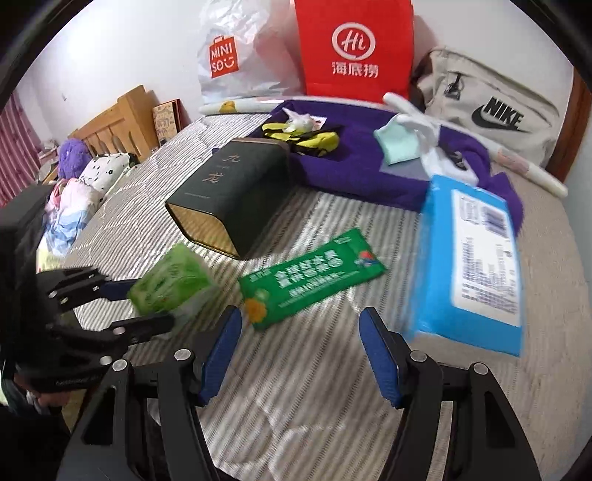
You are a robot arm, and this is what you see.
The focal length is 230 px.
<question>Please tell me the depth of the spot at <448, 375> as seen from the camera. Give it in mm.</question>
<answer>approximately 64 mm</answer>
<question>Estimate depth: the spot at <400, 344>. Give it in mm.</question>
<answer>approximately 82 mm</answer>
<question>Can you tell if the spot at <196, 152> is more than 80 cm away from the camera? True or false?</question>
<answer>false</answer>
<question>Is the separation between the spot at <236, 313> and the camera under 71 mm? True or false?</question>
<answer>false</answer>
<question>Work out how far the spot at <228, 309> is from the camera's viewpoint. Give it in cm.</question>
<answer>approximately 10.9 cm</answer>
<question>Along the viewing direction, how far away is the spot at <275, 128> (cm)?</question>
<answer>approximately 29.2 cm</answer>
